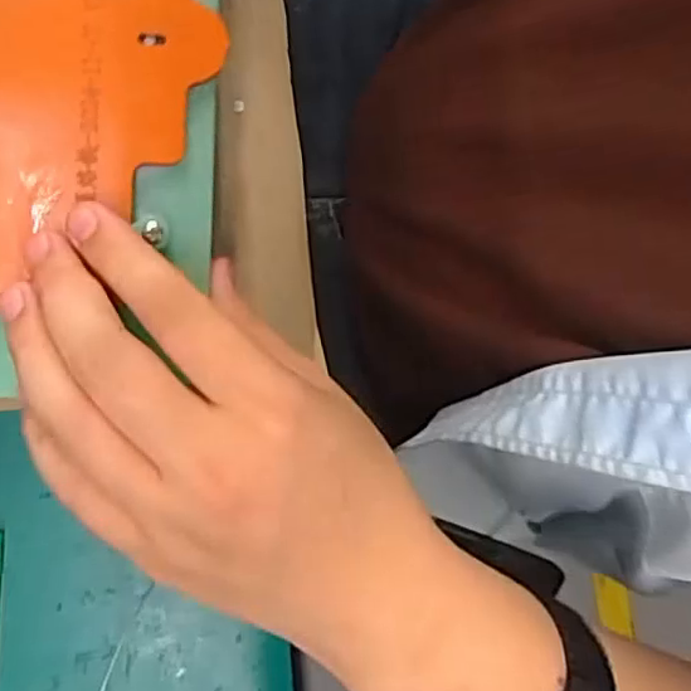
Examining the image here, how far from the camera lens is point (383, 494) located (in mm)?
253

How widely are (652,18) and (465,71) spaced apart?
4.10 inches

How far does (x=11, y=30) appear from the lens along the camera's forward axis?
22.6 cm

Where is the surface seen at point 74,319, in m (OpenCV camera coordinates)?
(-0.083, -0.009, 0.215)

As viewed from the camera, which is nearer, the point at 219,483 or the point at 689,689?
the point at 219,483

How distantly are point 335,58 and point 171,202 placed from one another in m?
0.300

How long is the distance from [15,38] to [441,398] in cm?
26.5

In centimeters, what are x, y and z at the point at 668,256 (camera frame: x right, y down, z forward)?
(9.6, -3.1, 24.5)

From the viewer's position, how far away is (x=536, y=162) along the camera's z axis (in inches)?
11.48

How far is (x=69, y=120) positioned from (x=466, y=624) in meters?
0.215

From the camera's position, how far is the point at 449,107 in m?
0.344

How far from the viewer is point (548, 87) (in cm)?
29.1

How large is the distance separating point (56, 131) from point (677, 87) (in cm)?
20.2

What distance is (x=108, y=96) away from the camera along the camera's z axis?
0.788 feet

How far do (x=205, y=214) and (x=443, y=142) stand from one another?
0.427ft

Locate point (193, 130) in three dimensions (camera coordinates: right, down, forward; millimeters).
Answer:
(-57, -81, 259)

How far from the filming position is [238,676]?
0.332 meters

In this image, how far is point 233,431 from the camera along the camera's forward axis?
219mm

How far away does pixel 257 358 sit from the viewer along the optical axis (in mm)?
226
